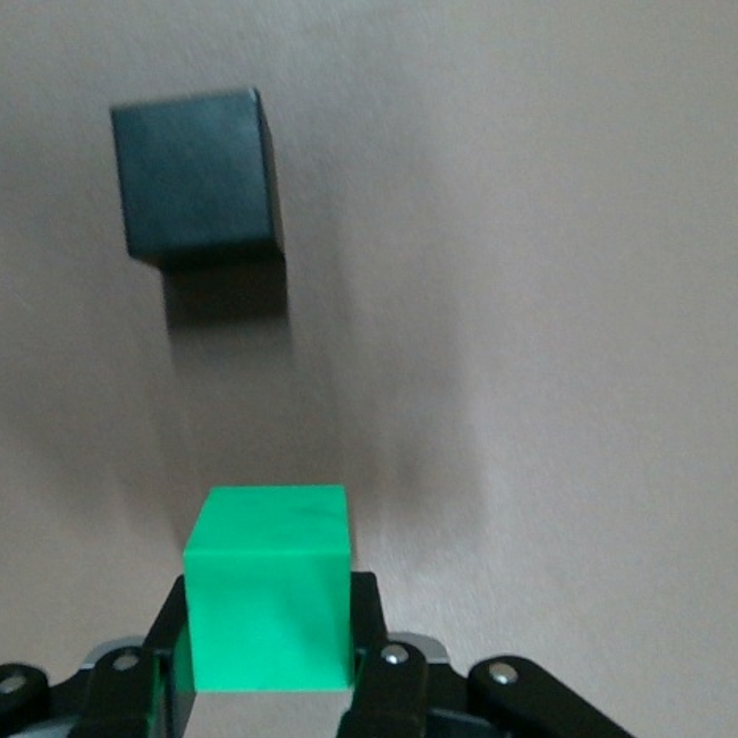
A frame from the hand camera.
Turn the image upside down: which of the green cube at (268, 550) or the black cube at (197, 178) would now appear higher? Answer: the green cube
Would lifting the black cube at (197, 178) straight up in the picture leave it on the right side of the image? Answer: no
